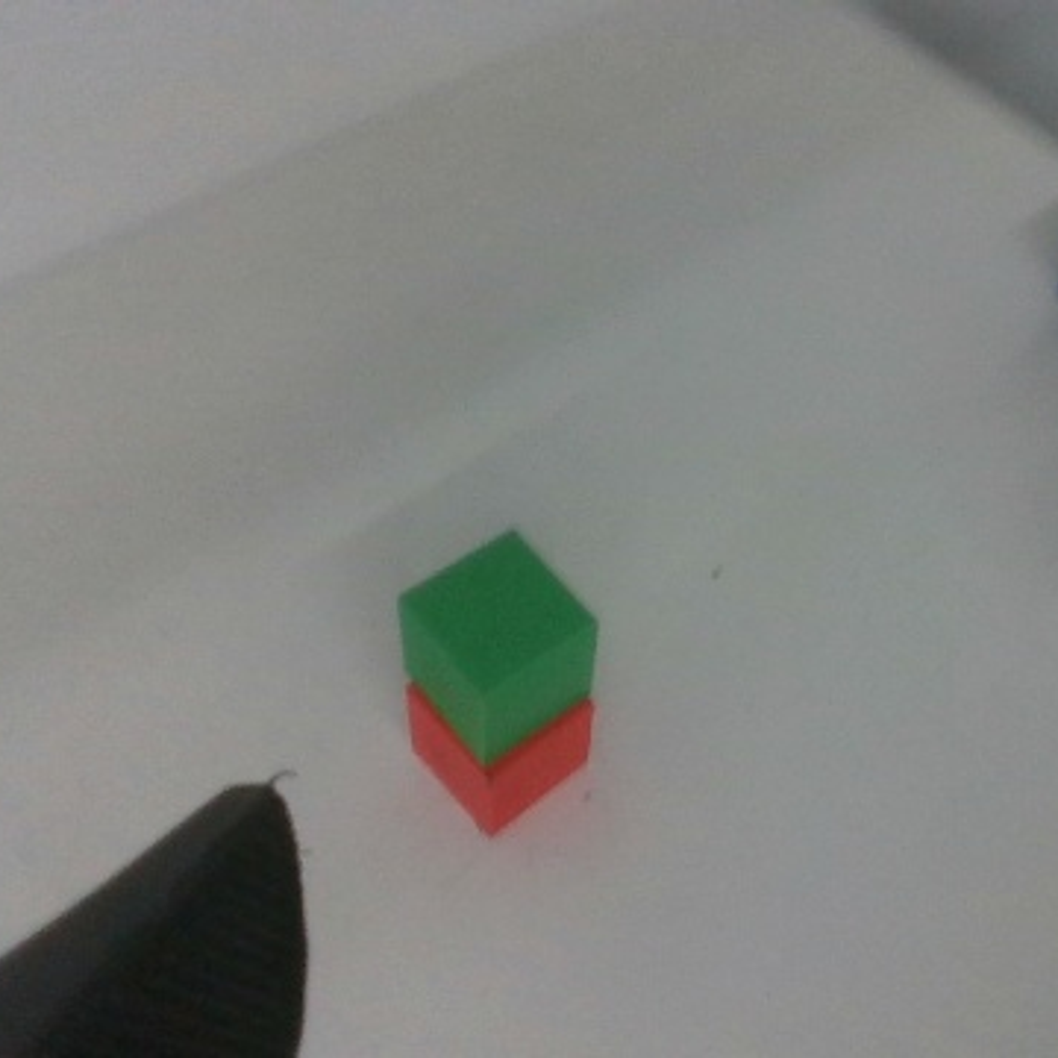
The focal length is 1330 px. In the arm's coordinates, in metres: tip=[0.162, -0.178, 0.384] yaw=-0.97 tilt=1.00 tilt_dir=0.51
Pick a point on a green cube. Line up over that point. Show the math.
Green cube: pixel (498, 624)
Where the gripper would land: below the picture
Error right in the picture ≈ -0.023 m
Error up in the picture ≈ 0.188 m
Picture right, in the arm's axes = (cos(yaw), sin(yaw)) = (cos(-0.97), sin(-0.97)) = (0.565, -0.825)
Picture up, in the arm's axes = (-sin(yaw), cos(yaw)) = (0.825, 0.565)
Move = error right · picture right + error up · picture up = -0.023 · (0.565, -0.825) + 0.188 · (0.825, 0.565) = (0.142, 0.125) m
Target = tip + move = (0.162, -0.178) + (0.142, 0.125) = (0.304, -0.053) m
Length of the move = √(0.142² + 0.125²) = 0.189 m
Lined up already (within 0.02 m)? 0.189 ≥ 0.02, so no
